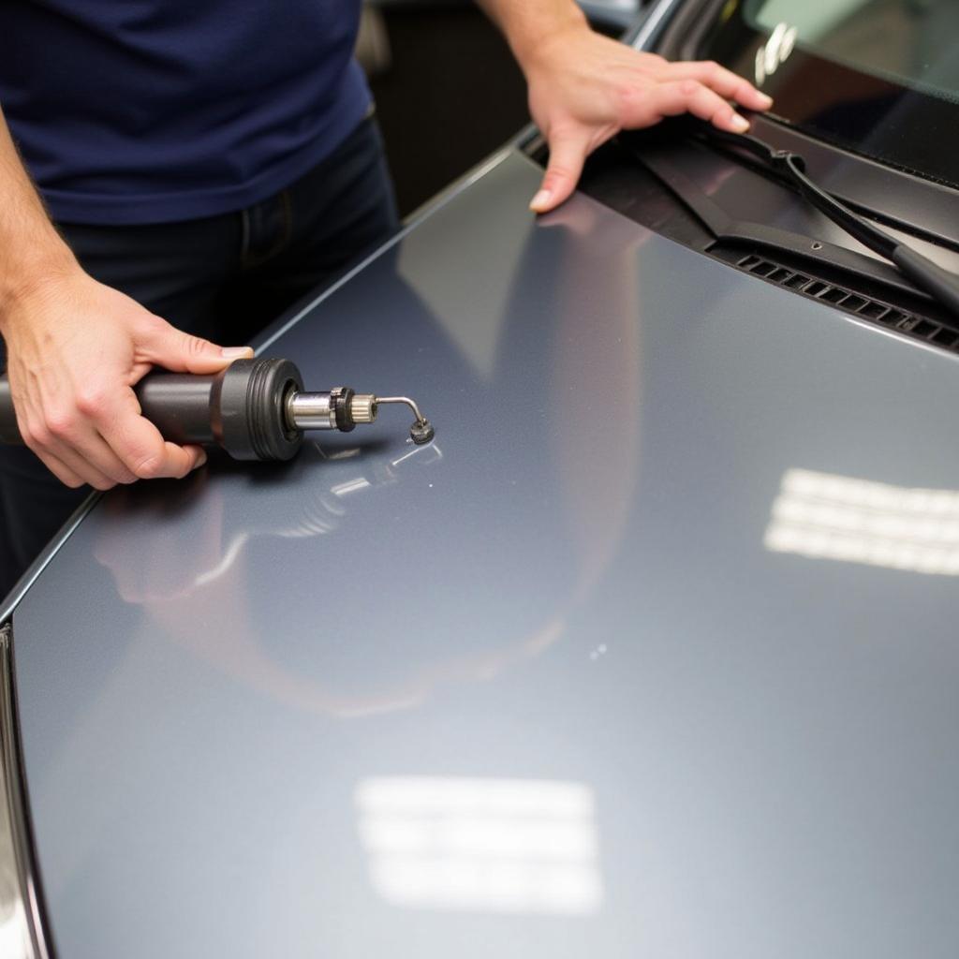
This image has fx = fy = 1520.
Could a parallel gripper set to 1.3 cm close around the bent metal nozzle seen at (349,411)? True or false? false
Give me the longest visible dimension of the bent metal nozzle seen at (349,411). 9.0 cm
the depth at the bent metal nozzle seen at (349,411)? 92.8 cm
